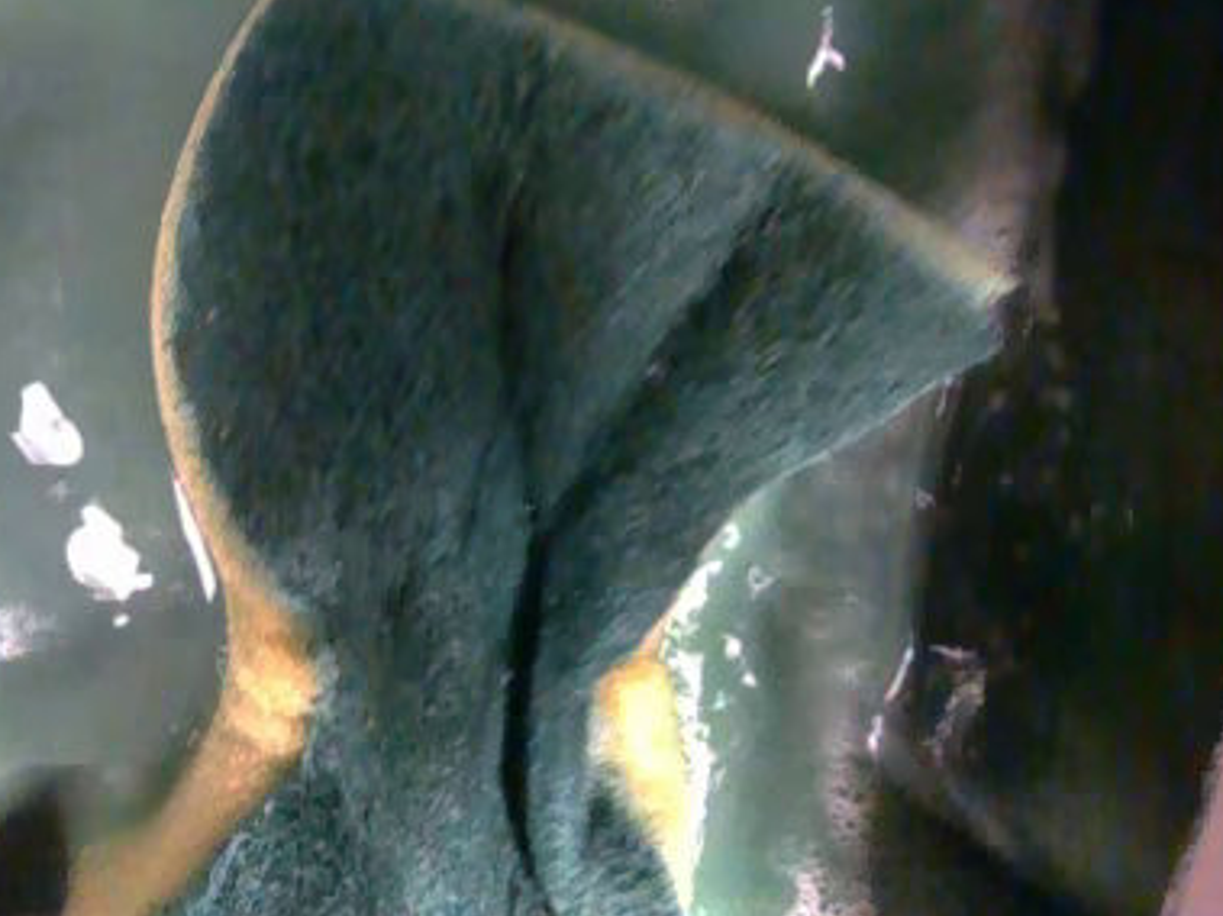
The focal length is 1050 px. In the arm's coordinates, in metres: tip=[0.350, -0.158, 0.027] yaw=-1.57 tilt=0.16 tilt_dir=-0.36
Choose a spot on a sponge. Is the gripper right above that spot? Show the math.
Sponge: pixel (430, 391)
Where the gripper would land: (451, 658)
Offset right in the picture: about -0.003 m
Offset up in the picture: about 0.039 m
Picture right, in the arm's axes = (cos(yaw), sin(yaw)) = (cos(-1.57), sin(-1.57)) = (0.001, -1.000)
Picture up, in the arm's axes = (-sin(yaw), cos(yaw)) = (1.000, 0.001)
Move = offset right * picture right + offset up * picture up = -0.003 * (0.001, -1.000) + 0.039 * (1.000, 0.001) = (0.039, 0.003) m
New position = tip + move = (0.350, -0.158) + (0.039, 0.003) = (0.389, -0.155) m
Length of the move = sqrt(0.039^2 + 0.003^2) = 0.039 m
Lined up (within 0.02 m)? 0.039 >= 0.02, so no
